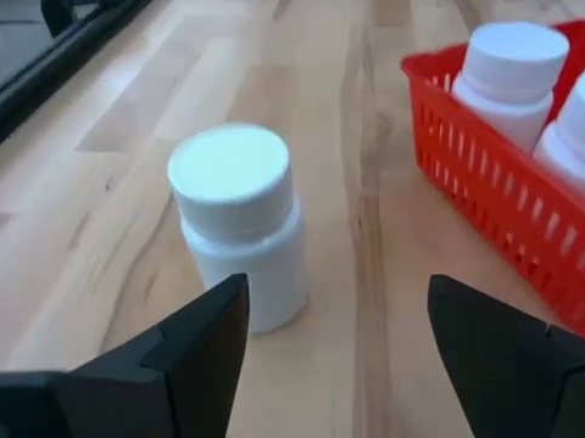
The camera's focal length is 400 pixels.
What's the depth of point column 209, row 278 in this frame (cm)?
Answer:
It's roughly 13.2cm from the lens.
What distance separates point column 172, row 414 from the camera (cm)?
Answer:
Maybe 5.9cm.
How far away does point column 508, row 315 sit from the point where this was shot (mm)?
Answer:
77mm from the camera.
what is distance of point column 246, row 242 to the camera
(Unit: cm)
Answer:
It's 11.5cm away.
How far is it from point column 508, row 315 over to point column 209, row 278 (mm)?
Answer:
90mm
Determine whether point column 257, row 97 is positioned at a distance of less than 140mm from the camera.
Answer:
No.
